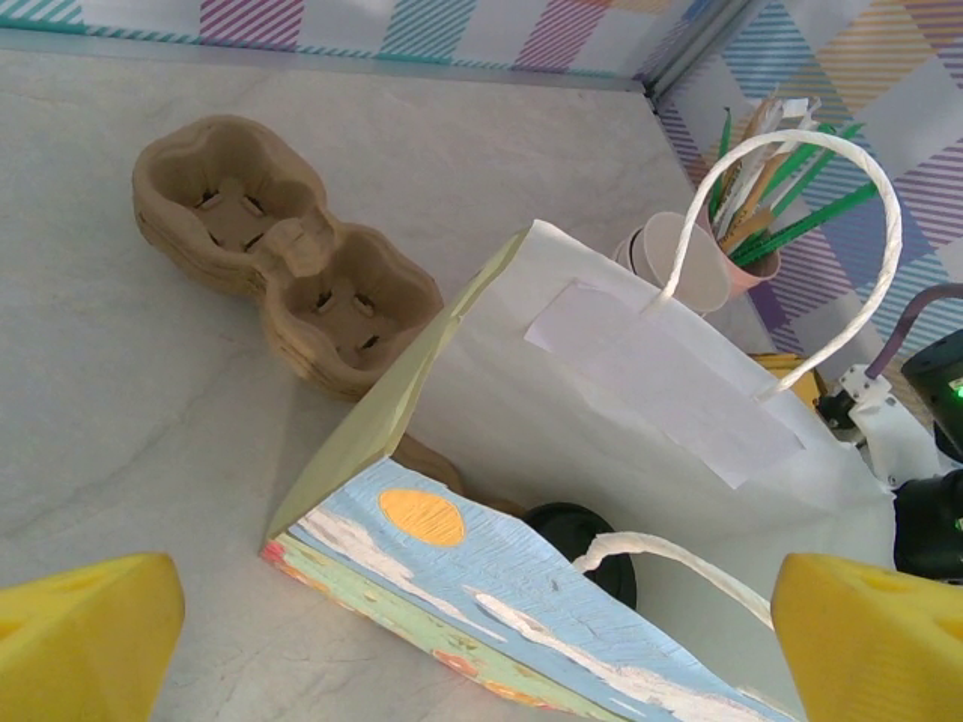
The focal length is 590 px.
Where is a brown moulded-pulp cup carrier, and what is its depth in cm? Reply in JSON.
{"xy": [273, 248], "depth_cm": 37.9}
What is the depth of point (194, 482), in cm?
38.1
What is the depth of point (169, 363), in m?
0.40
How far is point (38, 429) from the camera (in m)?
0.35
